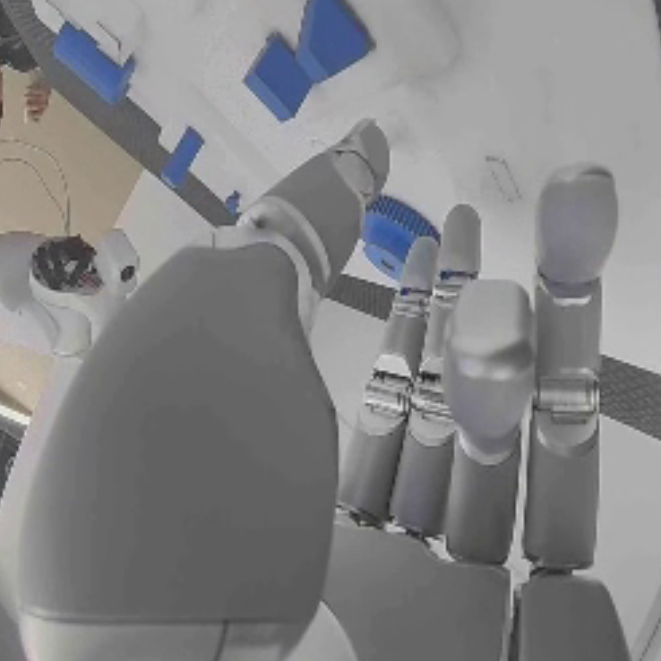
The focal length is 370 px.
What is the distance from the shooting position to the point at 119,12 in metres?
0.152

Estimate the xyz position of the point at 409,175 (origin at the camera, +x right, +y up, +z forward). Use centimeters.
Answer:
(3.7, 5.7, 16.0)

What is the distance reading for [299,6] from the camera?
0.100m

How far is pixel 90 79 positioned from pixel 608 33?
30.0 cm

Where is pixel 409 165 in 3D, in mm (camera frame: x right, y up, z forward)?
(35, 58, 153)

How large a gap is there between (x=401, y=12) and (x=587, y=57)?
0.165 feet

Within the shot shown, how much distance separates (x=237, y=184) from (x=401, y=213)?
0.164 metres

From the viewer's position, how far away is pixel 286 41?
0.117 m

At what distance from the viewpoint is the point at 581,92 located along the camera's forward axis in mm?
79

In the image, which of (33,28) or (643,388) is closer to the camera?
(643,388)

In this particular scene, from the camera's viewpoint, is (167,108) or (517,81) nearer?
(517,81)

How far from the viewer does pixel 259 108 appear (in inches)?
7.27

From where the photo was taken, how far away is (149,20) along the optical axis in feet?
0.541

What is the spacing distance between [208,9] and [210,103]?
0.084 metres

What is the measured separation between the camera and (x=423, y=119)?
0.126 m

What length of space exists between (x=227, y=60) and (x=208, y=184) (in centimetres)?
20.1

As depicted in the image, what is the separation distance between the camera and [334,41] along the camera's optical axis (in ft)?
0.305

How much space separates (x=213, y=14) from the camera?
5.34 inches

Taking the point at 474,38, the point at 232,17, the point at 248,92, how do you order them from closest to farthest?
the point at 474,38, the point at 232,17, the point at 248,92

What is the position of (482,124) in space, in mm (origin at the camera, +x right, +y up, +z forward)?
(52, 56, 111)

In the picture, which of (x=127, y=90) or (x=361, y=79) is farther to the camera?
(x=127, y=90)

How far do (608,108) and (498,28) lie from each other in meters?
0.036

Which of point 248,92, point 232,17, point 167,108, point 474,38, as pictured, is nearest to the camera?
point 474,38
